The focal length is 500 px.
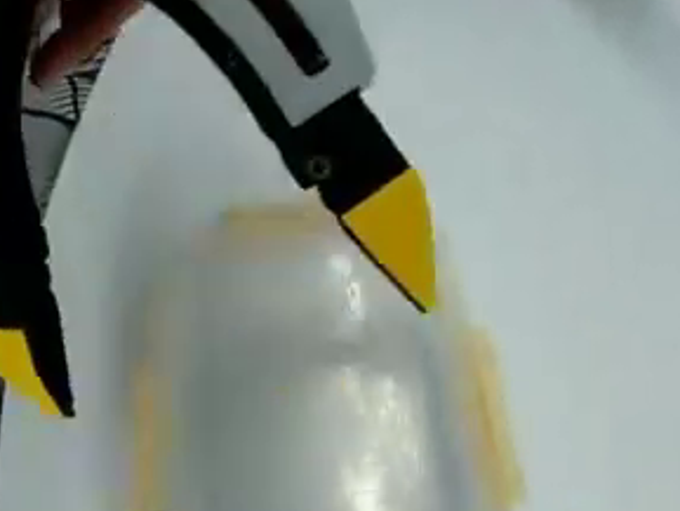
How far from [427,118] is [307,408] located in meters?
0.21

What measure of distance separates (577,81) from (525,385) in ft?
0.89

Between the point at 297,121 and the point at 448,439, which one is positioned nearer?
the point at 297,121

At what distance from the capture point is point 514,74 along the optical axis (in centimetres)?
36.3

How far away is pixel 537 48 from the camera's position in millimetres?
389

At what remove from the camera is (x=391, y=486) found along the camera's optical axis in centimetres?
19.7

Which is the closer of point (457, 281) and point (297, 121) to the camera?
point (297, 121)

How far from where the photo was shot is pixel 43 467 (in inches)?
8.04

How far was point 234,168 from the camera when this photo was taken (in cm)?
31.1

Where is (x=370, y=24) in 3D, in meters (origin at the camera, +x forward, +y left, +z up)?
(0.411, -0.025, 0.206)

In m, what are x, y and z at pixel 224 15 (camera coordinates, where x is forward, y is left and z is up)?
(0.082, 0.021, 0.044)

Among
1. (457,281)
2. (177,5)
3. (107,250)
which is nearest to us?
(177,5)

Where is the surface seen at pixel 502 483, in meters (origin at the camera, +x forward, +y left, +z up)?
(0.194, -0.071, -0.099)

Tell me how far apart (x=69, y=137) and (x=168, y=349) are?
0.23m

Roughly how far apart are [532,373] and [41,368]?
20.7 cm

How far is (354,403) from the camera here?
0.720 ft

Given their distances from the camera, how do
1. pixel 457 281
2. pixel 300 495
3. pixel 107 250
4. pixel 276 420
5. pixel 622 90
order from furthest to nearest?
1. pixel 622 90
2. pixel 107 250
3. pixel 457 281
4. pixel 276 420
5. pixel 300 495

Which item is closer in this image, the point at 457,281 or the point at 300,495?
the point at 300,495

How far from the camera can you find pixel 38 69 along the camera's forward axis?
10.7 centimetres

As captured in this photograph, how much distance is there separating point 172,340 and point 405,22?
13.25 inches

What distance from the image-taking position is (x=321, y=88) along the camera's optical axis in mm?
94

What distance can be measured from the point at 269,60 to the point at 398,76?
29.6 cm

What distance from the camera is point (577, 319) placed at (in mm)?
238
